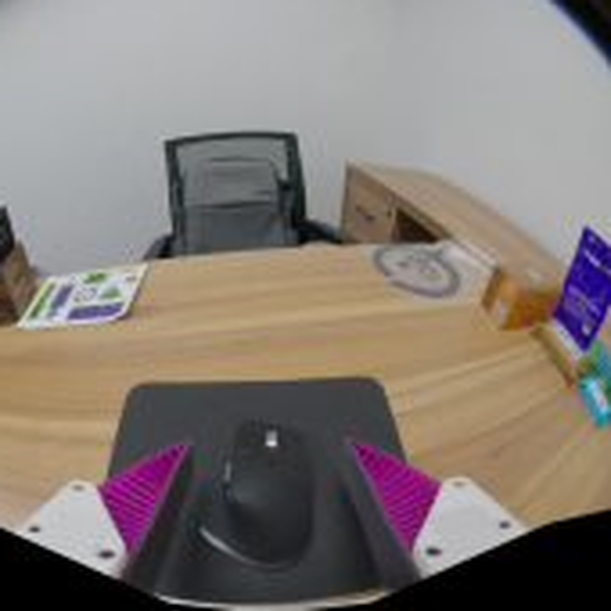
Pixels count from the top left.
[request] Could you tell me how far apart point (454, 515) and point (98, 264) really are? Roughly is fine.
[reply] Somewhere around 186 centimetres.
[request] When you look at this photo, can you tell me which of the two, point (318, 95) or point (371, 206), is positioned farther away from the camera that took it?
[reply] Probably point (318, 95).
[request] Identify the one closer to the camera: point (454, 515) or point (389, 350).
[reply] Point (454, 515) is in front.
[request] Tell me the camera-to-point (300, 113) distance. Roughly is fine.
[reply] It's 134 centimetres away.
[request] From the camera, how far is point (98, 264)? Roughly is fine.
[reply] The depth is 147 centimetres.
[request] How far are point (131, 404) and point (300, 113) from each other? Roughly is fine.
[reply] Best guess: 152 centimetres.
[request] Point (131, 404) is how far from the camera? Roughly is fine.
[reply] The depth is 25 centimetres.
